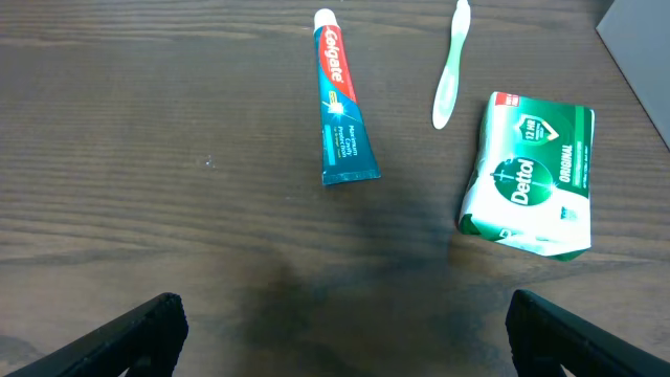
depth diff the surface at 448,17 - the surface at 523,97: 7.7cm
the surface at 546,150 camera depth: 17.2cm
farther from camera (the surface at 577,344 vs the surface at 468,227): the surface at 468,227
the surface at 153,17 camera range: 30.0cm
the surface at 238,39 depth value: 27.6cm
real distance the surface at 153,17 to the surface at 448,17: 25.5cm
